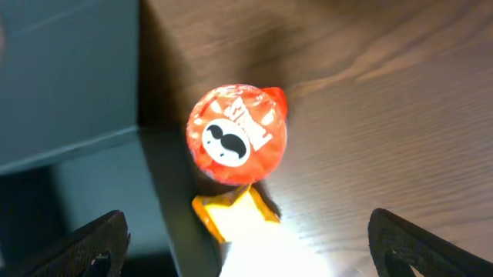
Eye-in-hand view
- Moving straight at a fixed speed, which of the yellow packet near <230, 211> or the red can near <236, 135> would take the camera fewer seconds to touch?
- The red can.
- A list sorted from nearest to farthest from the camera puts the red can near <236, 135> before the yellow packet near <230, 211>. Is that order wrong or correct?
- Correct.
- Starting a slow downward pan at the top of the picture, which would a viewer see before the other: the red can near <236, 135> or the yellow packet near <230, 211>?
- The red can.
